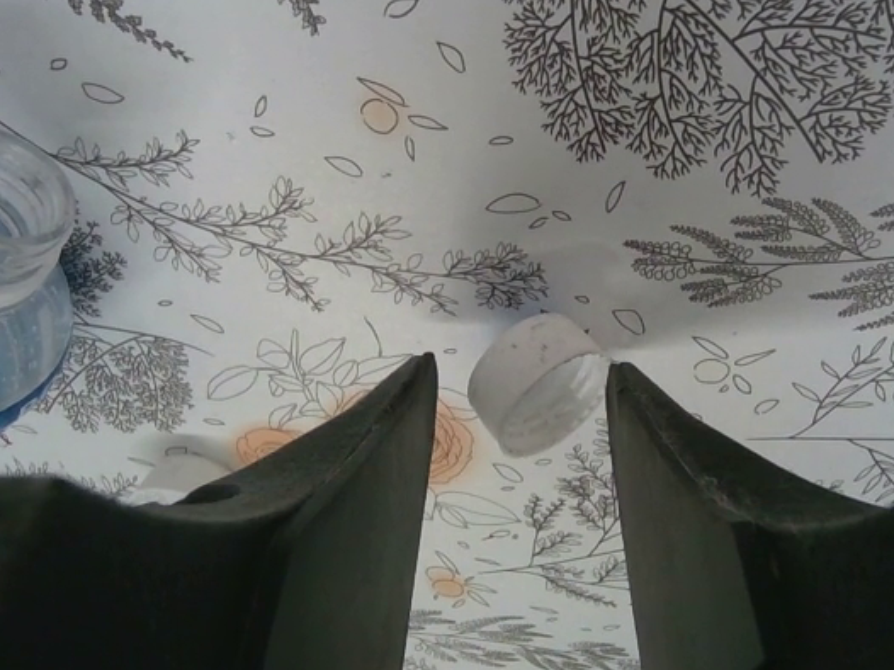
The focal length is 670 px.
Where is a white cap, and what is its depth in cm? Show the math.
Position in the image: (539, 378)
Edges: (484, 424), (591, 340)
Size in pixels = sqrt((591 - 484)^2 + (424 - 340)^2) = 136 px
Real size: about 3.0 cm
Depth = focal length * real size / size in pixels = 670 * 3.0 / 136 = 14.8 cm
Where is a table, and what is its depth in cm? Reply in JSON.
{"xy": [745, 272], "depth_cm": 14.2}
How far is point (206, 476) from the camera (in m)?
0.195
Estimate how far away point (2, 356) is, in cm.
13.4
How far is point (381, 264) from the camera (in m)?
0.152
